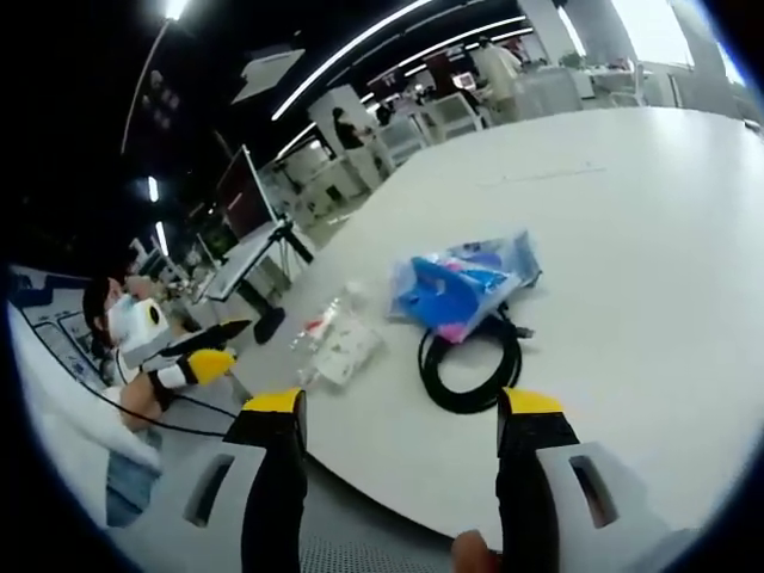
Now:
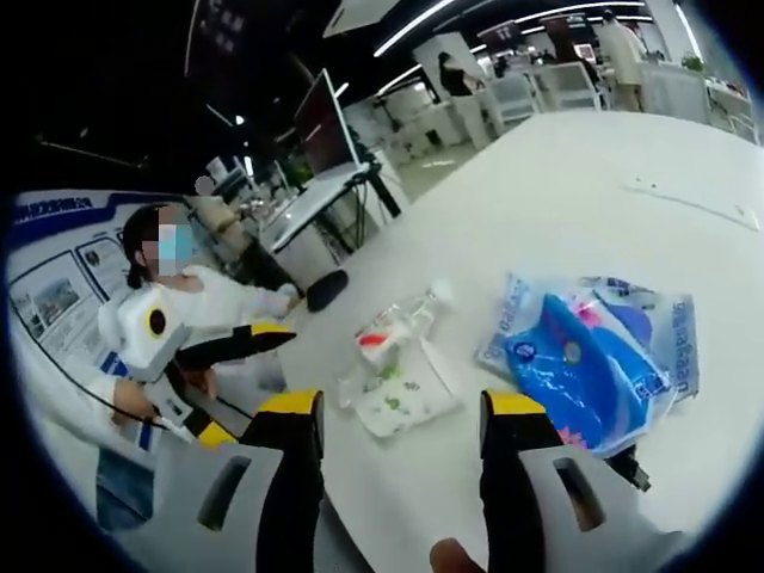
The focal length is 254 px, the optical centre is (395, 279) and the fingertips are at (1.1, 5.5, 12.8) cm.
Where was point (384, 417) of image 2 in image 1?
[334, 361]
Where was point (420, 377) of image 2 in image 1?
[351, 327]
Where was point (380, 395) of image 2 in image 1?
[327, 347]
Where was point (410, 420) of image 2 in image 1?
[352, 359]
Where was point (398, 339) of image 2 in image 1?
[330, 320]
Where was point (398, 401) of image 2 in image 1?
[339, 346]
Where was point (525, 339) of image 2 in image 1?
[411, 292]
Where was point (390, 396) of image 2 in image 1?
[334, 345]
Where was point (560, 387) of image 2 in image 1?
[439, 307]
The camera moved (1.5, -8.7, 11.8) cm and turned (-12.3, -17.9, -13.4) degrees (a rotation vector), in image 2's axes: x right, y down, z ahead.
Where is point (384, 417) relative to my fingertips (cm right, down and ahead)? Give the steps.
Same point in image 1: (334, 361)
Lens distortion: too large to triangulate
Estimated depth ≈ 18.3 cm
Right of the camera ≈ -0.9 cm
Down from the camera ≈ 11.2 cm
Offset = (right, down, depth) − fingertips = (-0.9, 11.2, 18.3) − (1.1, 5.5, 12.8) = (-2.0, 5.7, 5.5) cm
Would closing now pinch that exact spot? no
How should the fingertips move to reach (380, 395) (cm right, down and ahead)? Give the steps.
Same point in image 1: (327, 347)
Lens distortion: small
Without the rotation = (327, 347) rotated by (12.3, 17.9, 13.4) degrees = (402, 282)
Parallax in y = 282 − 395 = -113 px
Pixels from centre = 282 − 279 = 3 px
Depth = (focal length × move down − pixels from centre × move ahead) / parallax = (254 × (-8.7) − 3 × 11.8) / (-113) = (-2209.8 − 35.4) / (-113) = -2245.2 / (-113) = 19.9 cm
Right of the camera ≈ -1.3 cm
Down from the camera ≈ 9.9 cm
Offset = (right, down, depth) − fingertips = (-1.3, 9.9, 19.9) − (1.1, 5.5, 12.8) = (-2.4, 4.4, 7.1) cm
Would closing now pinch that exact spot? no
